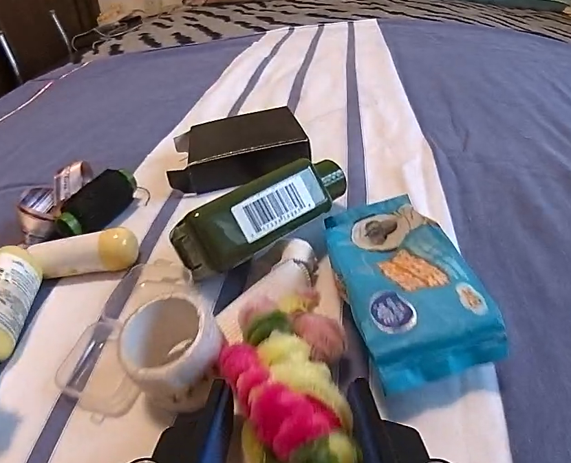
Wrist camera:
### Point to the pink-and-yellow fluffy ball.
column 294, row 428

